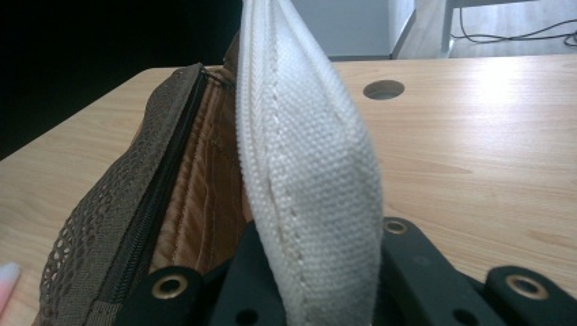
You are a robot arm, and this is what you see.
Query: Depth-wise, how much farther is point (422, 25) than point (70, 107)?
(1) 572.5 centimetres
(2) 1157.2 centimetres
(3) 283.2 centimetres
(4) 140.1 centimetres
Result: (4)
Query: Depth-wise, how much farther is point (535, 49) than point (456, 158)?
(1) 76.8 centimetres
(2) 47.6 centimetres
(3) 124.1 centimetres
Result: (3)
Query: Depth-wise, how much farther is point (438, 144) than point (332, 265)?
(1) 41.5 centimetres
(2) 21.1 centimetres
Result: (2)
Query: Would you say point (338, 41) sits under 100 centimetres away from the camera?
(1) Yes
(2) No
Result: (2)
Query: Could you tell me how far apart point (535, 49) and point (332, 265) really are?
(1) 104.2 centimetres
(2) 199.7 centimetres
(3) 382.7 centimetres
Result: (2)
